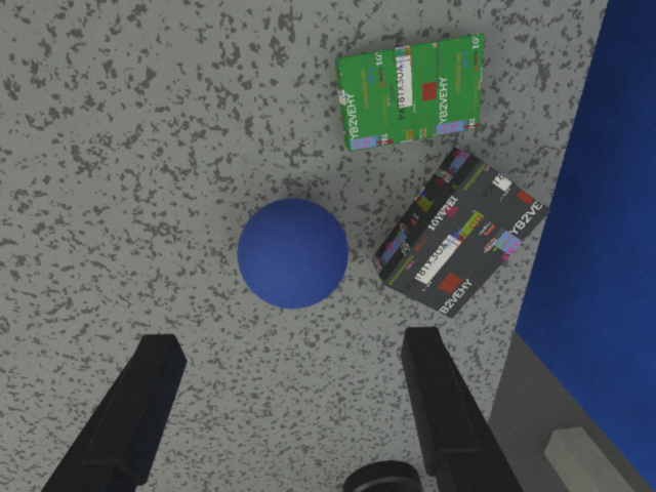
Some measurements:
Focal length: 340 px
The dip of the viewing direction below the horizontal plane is 62°.
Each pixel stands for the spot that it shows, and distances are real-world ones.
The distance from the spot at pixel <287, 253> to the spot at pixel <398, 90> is 106 mm.
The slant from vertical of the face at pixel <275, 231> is 38°.
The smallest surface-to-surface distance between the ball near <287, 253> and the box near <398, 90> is 35 mm.
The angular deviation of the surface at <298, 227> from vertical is 38°.
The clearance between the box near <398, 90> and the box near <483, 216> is 13 mm.
